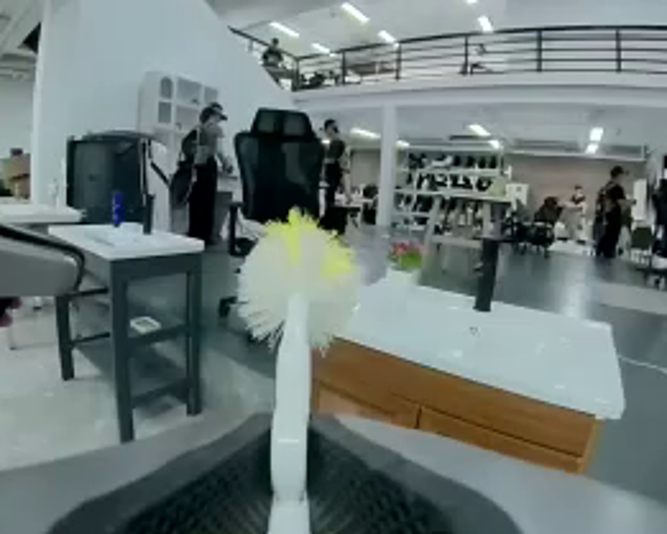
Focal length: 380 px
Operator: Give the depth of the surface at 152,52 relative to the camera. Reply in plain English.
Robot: The image puts the surface at 152,52 at a depth of 3.61 meters.
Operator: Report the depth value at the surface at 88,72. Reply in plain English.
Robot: The surface at 88,72 lies at roughly 2.92 meters from the camera.
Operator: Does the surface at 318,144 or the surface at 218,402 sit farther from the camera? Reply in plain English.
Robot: Between the surface at 318,144 and the surface at 218,402, the more distant from the lens is the surface at 318,144.
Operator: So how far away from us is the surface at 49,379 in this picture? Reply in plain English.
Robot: Along the camera's viewing axis, the surface at 49,379 is 1.72 meters out.
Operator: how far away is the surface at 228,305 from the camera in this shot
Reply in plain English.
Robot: The surface at 228,305 lies at roughly 2.13 meters from the camera.
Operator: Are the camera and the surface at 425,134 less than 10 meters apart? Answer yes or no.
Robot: yes
